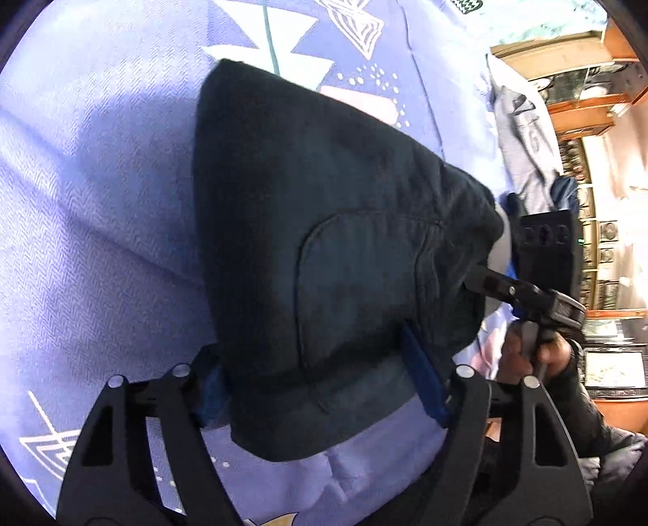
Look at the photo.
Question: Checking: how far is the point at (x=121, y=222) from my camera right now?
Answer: 7.8 cm.

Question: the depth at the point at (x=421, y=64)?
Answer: 22.1 cm.

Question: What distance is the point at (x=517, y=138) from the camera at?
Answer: 44.5 cm.

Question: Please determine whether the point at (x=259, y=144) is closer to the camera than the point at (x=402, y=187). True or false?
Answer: True.

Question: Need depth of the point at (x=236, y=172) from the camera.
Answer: 7.4 cm.

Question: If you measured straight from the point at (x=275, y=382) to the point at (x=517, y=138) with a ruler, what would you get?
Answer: 73.2 cm.

